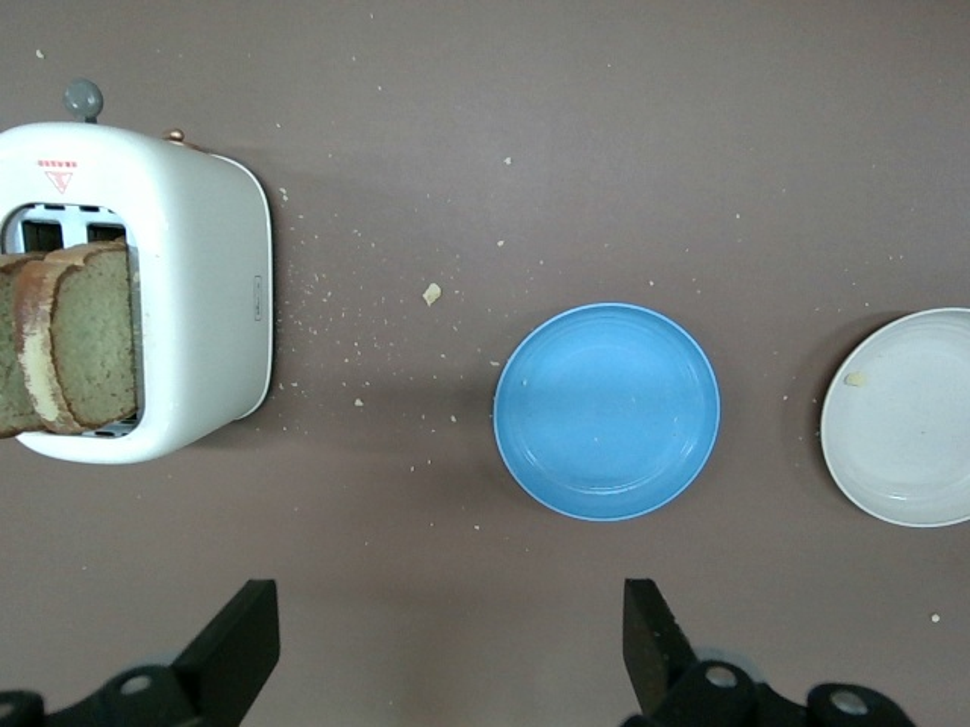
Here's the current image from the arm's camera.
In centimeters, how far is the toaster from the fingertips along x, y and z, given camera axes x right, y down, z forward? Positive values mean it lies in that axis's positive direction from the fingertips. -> [-24.3, -17.8, 19.5]
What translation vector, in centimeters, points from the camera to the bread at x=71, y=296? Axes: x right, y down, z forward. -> [-23.1, -4.1, 32.2]
